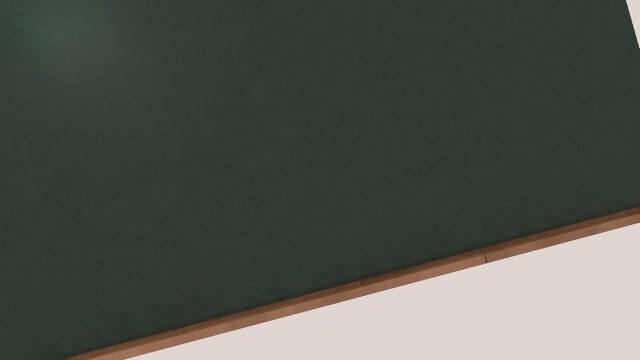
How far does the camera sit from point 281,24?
5.383ft

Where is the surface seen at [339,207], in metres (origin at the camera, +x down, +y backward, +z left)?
(0.162, -1.619, -0.115)

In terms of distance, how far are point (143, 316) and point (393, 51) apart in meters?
2.129

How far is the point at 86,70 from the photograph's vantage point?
1615mm

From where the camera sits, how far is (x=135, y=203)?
160.1 centimetres

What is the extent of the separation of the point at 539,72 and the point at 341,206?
56.71 inches

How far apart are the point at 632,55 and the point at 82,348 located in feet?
12.073

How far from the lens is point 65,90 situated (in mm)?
1610

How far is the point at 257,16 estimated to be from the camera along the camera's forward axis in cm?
164.0

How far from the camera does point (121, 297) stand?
62.44 inches

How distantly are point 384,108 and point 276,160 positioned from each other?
0.711 m

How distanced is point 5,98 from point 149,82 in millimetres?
834

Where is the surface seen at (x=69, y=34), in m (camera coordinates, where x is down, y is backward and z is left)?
(-0.855, -1.619, 1.471)

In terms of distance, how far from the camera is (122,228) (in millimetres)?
1596

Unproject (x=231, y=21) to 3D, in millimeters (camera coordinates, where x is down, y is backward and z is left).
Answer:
(-941, -1636, 526)

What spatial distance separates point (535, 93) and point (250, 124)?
1715mm

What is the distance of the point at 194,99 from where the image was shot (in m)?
1.621

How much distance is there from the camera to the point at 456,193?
1.633m
